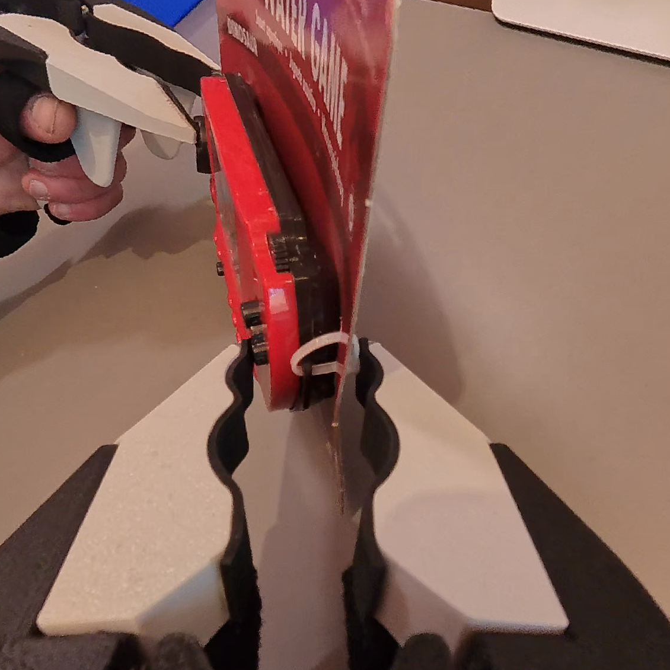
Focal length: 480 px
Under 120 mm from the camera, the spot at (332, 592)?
Nope.
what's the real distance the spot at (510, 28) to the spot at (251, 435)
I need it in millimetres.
Approx. 252 mm.
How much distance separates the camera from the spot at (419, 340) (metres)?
Approx. 0.195 m.
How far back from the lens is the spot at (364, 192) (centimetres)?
Approx. 9.6 cm.
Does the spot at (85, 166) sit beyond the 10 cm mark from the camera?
Yep.
